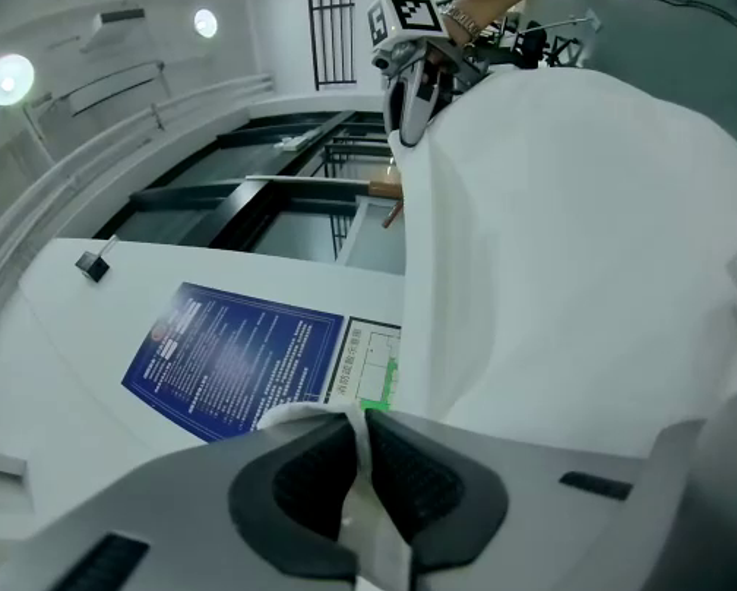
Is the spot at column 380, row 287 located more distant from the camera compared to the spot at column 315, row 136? no
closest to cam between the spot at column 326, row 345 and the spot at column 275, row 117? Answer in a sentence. The spot at column 326, row 345 is closer to the camera.
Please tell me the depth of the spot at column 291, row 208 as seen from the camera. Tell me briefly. About 1.5 meters from the camera.
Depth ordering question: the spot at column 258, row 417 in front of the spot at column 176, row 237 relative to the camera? yes
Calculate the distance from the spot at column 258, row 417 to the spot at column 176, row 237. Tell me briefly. About 1.9 meters, straight-line.
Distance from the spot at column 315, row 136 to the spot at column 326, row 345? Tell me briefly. ~2.4 meters
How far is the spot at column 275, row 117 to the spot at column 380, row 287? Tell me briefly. Approximately 4.4 meters.
